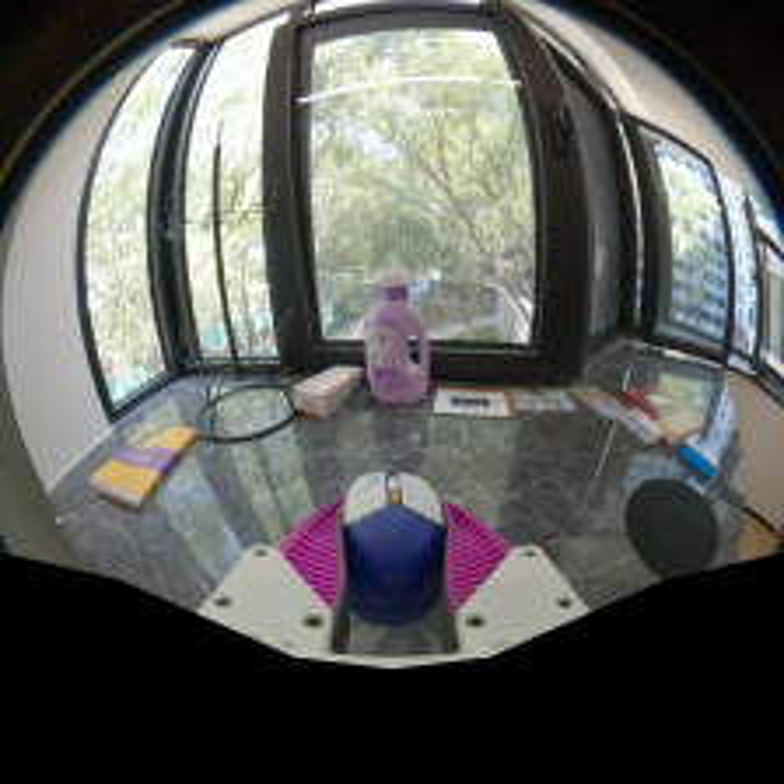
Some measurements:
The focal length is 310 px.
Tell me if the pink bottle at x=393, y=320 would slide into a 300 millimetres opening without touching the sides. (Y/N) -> Y
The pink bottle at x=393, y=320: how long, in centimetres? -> It comes to about 26.6 centimetres.
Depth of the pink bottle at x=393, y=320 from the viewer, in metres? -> Depth: 0.572 metres.
